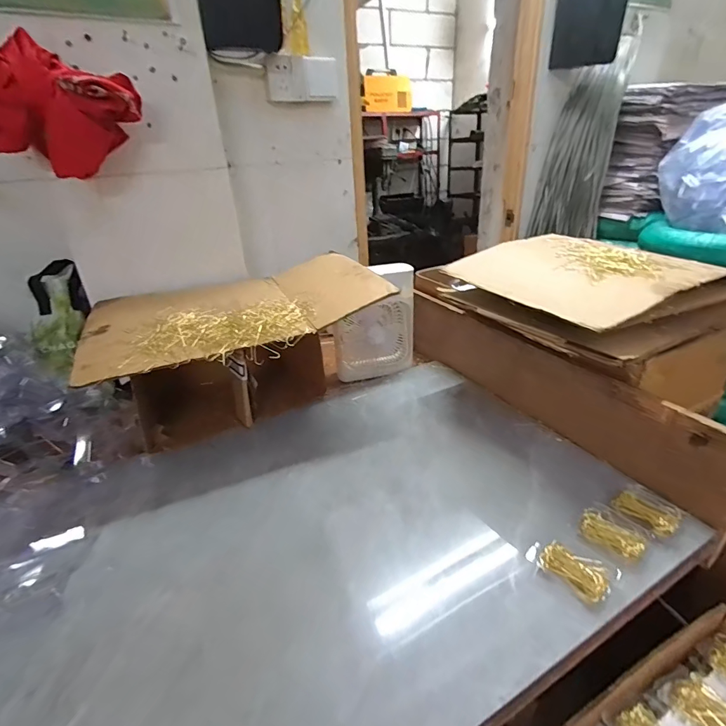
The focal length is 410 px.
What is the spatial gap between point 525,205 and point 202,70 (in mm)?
1229

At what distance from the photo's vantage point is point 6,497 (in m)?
0.653

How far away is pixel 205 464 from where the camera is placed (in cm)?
73.1

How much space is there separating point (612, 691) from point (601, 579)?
12.4cm

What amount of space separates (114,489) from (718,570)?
1040mm

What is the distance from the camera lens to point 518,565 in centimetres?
51.5

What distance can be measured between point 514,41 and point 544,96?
0.201 m

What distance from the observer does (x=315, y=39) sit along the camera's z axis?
100.1cm

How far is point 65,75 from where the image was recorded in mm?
648

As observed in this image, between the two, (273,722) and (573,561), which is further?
(573,561)

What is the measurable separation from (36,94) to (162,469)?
2.118 feet

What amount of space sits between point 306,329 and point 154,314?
32.0cm

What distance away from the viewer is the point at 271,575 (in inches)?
20.98

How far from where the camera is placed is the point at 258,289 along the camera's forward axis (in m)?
0.943

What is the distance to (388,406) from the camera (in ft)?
2.815

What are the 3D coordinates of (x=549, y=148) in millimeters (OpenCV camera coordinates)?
(697, -801, 1514)

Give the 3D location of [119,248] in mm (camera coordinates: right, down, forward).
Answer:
(-554, -261, 925)

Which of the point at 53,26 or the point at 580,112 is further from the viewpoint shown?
the point at 580,112

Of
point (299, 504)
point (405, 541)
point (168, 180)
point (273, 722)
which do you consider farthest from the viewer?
point (168, 180)

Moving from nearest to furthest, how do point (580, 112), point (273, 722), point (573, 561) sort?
point (273, 722) → point (573, 561) → point (580, 112)

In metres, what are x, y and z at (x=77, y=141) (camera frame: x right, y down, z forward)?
(-0.488, -0.378, 0.694)

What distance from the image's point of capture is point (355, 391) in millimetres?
930

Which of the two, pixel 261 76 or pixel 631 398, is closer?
pixel 631 398
